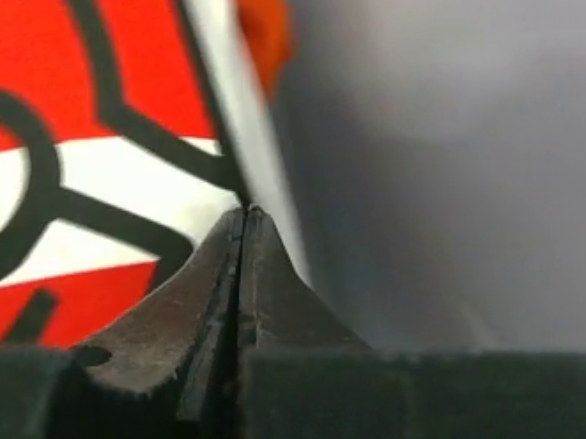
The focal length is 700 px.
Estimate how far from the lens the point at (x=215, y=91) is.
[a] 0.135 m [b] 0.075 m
a
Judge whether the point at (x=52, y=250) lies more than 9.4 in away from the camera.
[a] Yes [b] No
b
